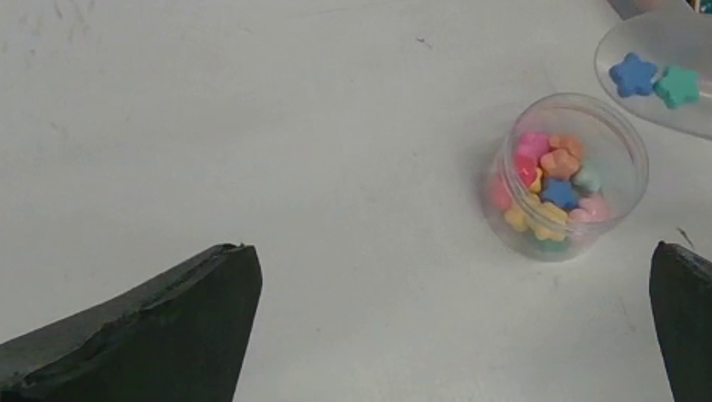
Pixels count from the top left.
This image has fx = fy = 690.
range to pixel (516,313) (centimeters): 39.1
pixel (5,231) distance from viewpoint (centimeters): 40.5
pixel (671,278) depth (from camera) (centimeters): 12.7
pixel (395,300) observed depth (centimeters): 39.3
sensor-to-pixel (541,47) distance (centimeters): 46.2
depth at pixel (297,84) (centimeters): 44.5
point-to-point distance pixel (541,47)–pixel (38,30) (centimeters): 32.7
